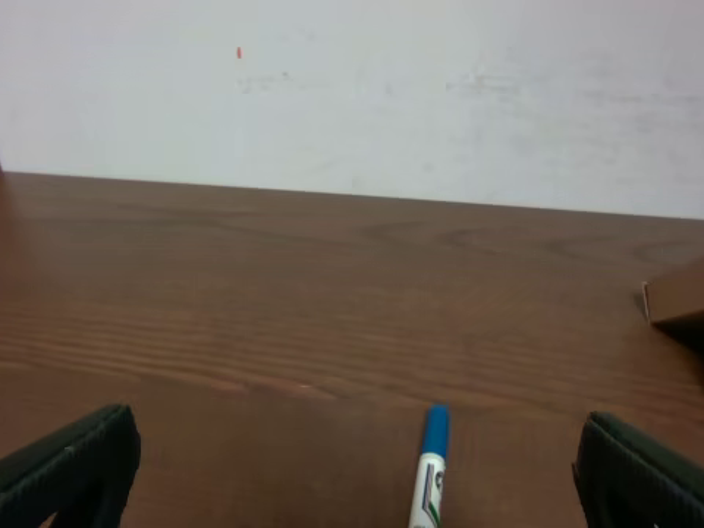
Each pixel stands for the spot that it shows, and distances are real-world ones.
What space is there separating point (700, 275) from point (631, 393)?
10.3cm

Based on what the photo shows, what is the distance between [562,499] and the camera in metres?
0.267

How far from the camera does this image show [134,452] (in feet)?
0.316

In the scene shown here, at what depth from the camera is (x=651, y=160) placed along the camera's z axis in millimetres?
556

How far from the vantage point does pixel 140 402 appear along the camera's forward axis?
12.62 inches

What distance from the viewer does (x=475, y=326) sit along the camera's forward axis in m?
0.400

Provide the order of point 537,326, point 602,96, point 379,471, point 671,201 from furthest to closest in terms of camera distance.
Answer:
point 671,201 → point 602,96 → point 537,326 → point 379,471

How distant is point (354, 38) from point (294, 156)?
159 millimetres

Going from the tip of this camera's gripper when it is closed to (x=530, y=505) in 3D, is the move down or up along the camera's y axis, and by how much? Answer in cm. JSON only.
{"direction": "down", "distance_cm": 10.1}

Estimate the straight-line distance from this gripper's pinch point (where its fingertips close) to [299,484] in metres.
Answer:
0.201

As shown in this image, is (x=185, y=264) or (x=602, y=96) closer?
(x=185, y=264)

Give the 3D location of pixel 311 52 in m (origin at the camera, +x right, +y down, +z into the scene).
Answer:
(-0.047, -0.245, 0.551)

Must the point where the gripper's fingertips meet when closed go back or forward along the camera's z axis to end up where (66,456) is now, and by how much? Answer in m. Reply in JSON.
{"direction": "back", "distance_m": 0.021}

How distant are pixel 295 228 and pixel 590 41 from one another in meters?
0.377

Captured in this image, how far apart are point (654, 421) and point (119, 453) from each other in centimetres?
34.3

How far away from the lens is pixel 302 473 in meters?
0.278

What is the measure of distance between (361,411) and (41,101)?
1.985 feet

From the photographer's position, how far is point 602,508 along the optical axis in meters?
0.085

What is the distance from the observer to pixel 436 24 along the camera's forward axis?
20.37 inches

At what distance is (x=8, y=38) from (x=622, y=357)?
0.768 meters

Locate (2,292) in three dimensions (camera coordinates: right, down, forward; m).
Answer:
(-0.313, 0.026, 0.425)

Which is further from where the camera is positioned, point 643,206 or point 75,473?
point 643,206

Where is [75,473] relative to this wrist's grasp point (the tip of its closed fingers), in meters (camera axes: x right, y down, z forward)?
(-0.044, 0.000, -0.019)

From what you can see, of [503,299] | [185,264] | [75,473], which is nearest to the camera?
[75,473]

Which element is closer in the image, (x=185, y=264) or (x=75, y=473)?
(x=75, y=473)

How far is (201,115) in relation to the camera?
0.606 m

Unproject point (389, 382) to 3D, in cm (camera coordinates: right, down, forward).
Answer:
(2.7, 8.5, 34.3)
